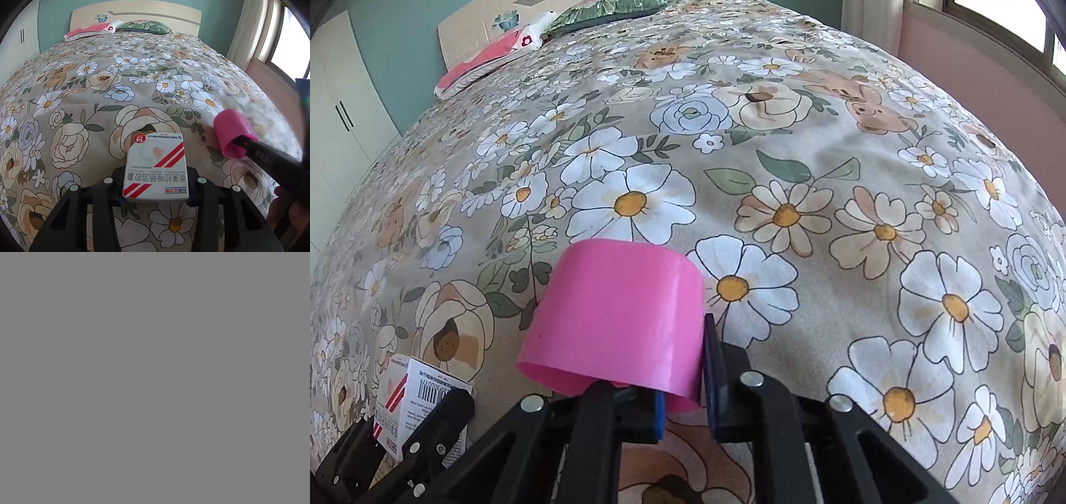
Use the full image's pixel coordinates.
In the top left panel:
the flowered bedspread at [96, 100] vs point [164, 151] nearer camera: point [164, 151]
depth reading for the cup at [230, 129] (cm): 12.2
distance point [176, 182] to point [164, 151] (cm): 2.5
Euclidean distance the flowered bedspread at [96, 100] to point [184, 70] (cm): 25.3
closer to camera (point [176, 182] vs point [75, 178]): point [176, 182]
line length the cup at [230, 129] to the white medicine box at [157, 164] (cm): 10.1
